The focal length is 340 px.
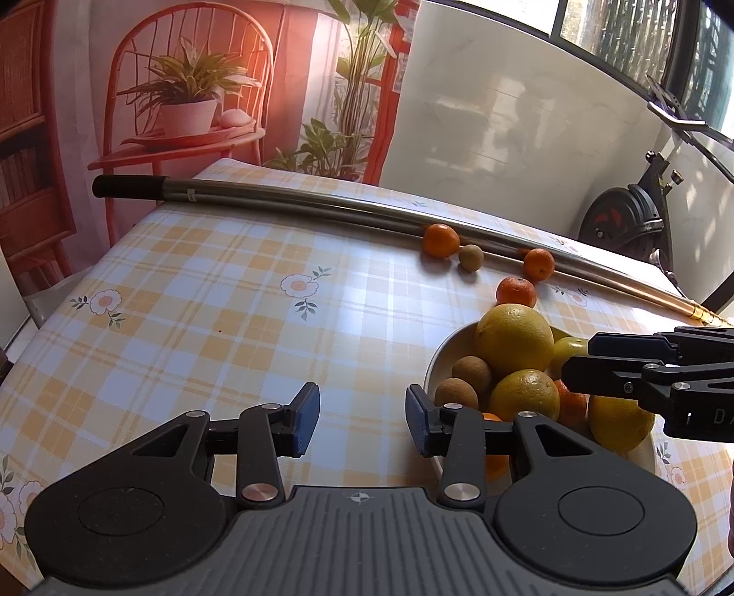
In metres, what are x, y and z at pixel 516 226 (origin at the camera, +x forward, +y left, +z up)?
(0.490, -0.246, 0.132)

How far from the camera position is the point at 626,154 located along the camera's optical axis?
1130mm

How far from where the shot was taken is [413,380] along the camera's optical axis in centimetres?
22.7

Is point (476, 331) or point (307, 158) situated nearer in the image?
point (476, 331)

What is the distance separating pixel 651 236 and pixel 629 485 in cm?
133.3

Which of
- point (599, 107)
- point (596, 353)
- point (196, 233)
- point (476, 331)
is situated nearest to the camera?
point (596, 353)

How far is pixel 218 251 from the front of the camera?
295 millimetres

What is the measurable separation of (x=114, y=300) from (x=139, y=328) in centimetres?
4.5

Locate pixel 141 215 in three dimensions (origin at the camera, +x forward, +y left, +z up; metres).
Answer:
(0.685, 0.529, 0.228)

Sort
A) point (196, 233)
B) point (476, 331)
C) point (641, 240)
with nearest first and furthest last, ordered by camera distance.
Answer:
point (476, 331) → point (196, 233) → point (641, 240)

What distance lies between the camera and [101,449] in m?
0.142

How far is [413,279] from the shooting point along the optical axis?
1.034ft

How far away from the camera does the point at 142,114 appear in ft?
1.787

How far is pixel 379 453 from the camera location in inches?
7.21

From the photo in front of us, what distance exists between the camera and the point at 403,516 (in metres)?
0.052

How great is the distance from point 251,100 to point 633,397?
2.965 ft

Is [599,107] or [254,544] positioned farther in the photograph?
[599,107]

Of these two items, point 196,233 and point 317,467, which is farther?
point 196,233

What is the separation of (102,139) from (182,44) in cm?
26.6

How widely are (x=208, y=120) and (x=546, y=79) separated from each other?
1.282 metres

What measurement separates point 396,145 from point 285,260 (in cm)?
117.3

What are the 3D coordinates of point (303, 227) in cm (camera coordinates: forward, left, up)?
(35.3, 6.0, 8.7)

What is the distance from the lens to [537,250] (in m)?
0.348
